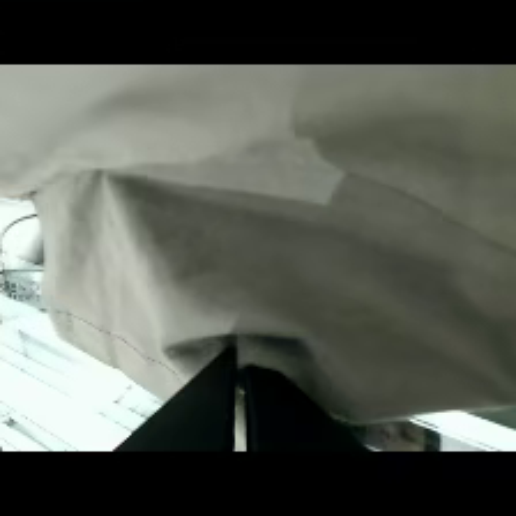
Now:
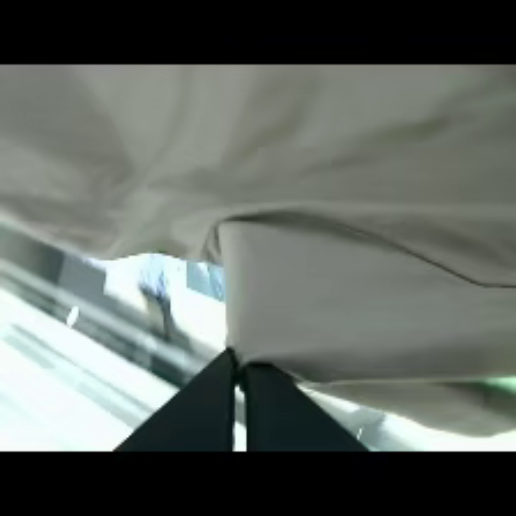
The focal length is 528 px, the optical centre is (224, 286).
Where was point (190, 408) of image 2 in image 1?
on the gripper
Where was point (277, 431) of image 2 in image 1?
on the gripper
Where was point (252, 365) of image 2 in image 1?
on the gripper
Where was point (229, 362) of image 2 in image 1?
on the gripper
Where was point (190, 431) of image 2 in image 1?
on the gripper
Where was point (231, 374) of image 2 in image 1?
on the gripper
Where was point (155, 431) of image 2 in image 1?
on the gripper
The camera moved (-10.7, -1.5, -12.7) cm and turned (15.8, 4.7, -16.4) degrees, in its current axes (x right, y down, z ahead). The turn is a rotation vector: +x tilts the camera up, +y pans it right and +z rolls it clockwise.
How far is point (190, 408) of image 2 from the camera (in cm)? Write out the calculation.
Match in image 1: it moves with the camera, so can't triangulate
Depth ≈ 12.0 cm
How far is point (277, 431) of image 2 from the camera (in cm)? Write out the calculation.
Match in image 1: it moves with the camera, so can't triangulate
Depth ≈ 11.0 cm
